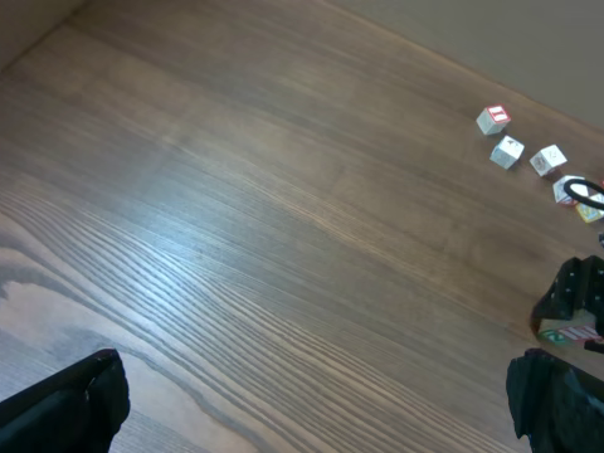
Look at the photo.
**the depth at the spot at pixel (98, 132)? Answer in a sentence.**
The depth of the spot at pixel (98, 132) is 549 mm.

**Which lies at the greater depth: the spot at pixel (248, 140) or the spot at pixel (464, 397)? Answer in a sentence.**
Of the pair the spot at pixel (248, 140) and the spot at pixel (464, 397), the one farther out is the spot at pixel (248, 140).

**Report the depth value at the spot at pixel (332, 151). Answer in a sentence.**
The spot at pixel (332, 151) lies at roughly 569 mm from the camera.

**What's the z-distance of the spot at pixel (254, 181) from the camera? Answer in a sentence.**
Measured from the camera, the spot at pixel (254, 181) is 538 mm away.

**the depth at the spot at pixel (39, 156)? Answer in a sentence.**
Seen from the camera, the spot at pixel (39, 156) lies at a depth of 529 mm.

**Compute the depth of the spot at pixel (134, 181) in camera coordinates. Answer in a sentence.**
From the viewpoint of this photo, the spot at pixel (134, 181) is 523 mm away.

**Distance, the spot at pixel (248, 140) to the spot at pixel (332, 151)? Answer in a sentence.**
In the real scene, the spot at pixel (248, 140) and the spot at pixel (332, 151) are separated by 117 mm, point to point.

